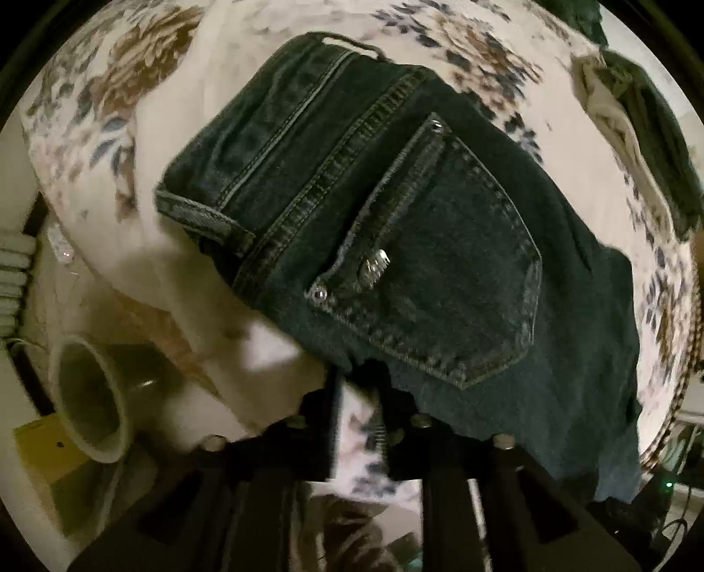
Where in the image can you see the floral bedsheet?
(110,110)

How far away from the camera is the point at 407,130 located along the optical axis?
14.4 centimetres

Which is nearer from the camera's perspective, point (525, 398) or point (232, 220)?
point (232, 220)

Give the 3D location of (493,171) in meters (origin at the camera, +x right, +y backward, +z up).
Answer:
(0.096, -0.154, 0.087)

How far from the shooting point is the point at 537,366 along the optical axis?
18.2 cm

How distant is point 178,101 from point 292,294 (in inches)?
7.00

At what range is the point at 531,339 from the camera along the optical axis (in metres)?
0.176

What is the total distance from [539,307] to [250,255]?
0.208 meters

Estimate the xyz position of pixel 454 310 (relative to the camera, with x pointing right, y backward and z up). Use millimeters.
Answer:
(63, -162, -7)

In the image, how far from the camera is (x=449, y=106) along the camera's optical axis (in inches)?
5.74

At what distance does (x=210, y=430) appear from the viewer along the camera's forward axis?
534 millimetres

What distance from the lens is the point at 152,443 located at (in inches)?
18.88

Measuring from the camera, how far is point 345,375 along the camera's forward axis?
14.8 cm

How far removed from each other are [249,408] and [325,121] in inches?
7.39

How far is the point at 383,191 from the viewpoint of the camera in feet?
0.481

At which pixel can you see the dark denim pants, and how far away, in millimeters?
[396, 229], 151 millimeters

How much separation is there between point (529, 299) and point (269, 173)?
0.193m

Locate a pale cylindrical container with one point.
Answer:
(88, 396)
